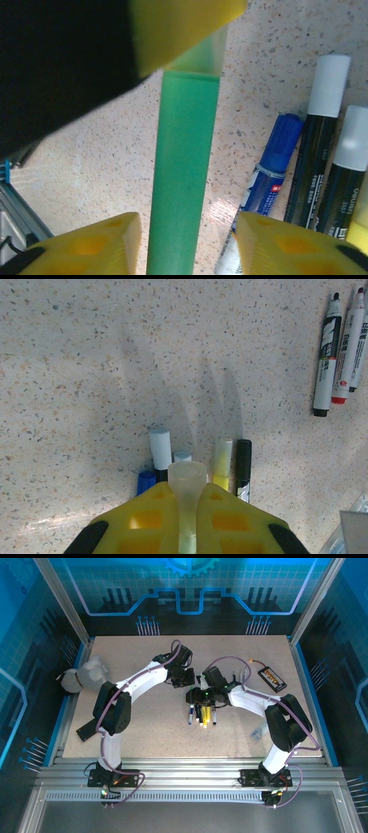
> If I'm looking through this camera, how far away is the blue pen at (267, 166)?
about 5.3 in
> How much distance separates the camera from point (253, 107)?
about 6.0 in
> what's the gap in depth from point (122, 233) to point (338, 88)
about 1.7 in
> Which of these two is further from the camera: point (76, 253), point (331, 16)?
point (331, 16)
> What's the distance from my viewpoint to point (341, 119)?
about 4.8 in
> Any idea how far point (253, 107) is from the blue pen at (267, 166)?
about 1.7 in
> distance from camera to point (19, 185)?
about 19.0 in
